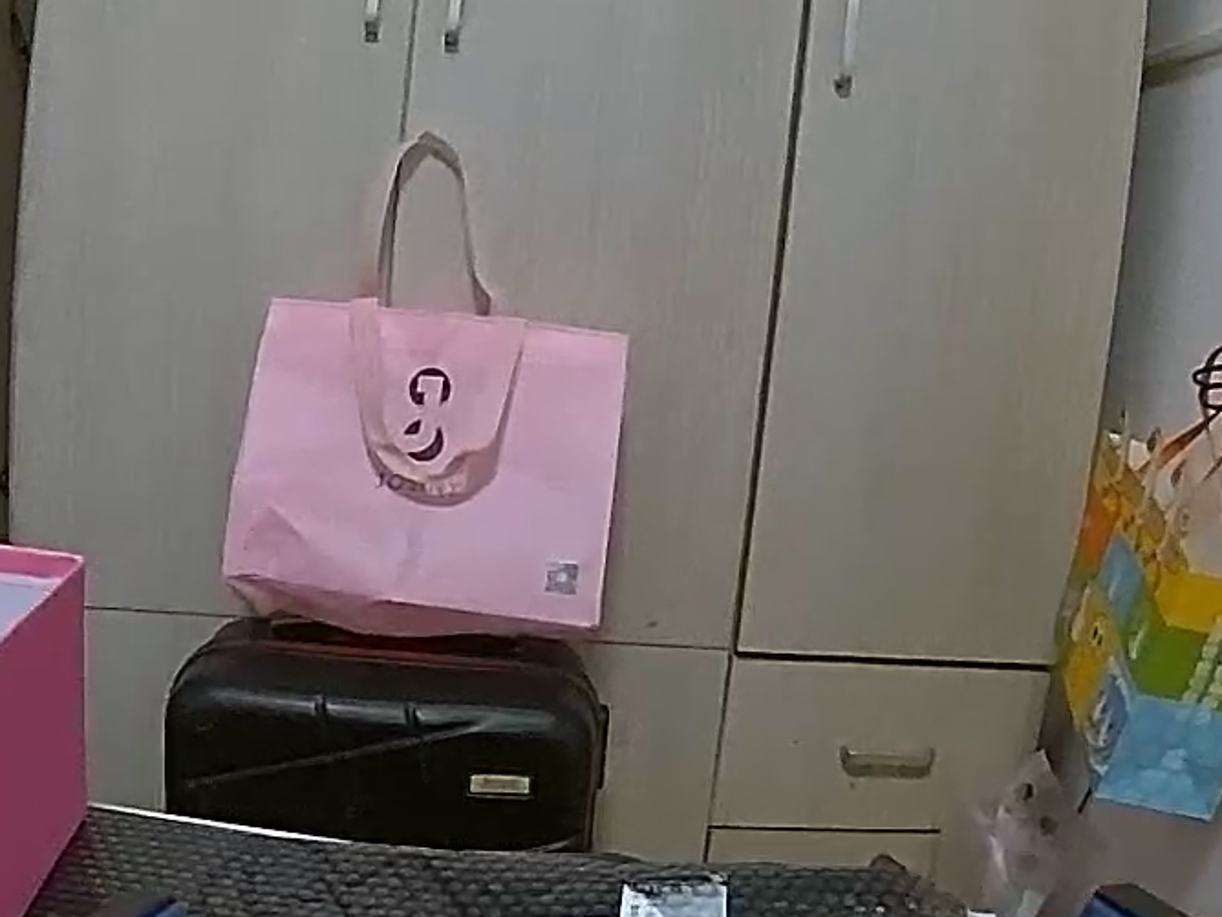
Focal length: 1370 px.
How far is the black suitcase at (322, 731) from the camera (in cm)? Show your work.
Real span ≈ 35.7 cm
Endpoints: (165, 719), (605, 754)
Apparent span = √((605 − 165)² + (754 − 719)²) = 441 px
Depth = focal length × real span ÷ apparent span = 1370 × 35.7 ÷ 441 = 110.9 cm
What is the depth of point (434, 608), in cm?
110.3
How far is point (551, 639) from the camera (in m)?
1.20
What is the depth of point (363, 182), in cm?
115.7
